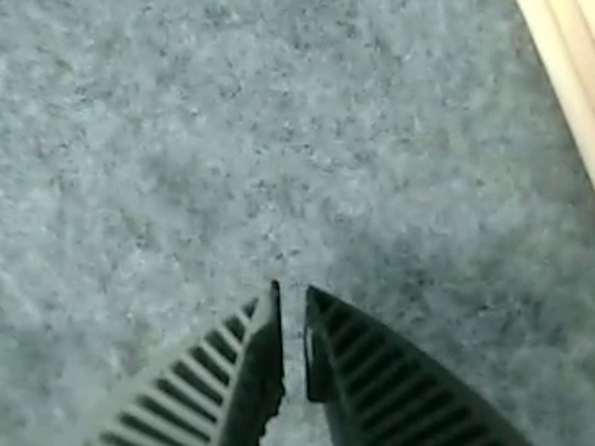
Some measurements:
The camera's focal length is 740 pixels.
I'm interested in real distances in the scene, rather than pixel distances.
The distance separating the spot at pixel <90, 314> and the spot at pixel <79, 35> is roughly 5.3 centimetres.
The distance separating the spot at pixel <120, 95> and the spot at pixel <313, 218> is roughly 4.4 centimetres.
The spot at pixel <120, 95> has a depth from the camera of 14.4 centimetres.
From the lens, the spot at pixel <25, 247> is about 14.2 centimetres away.
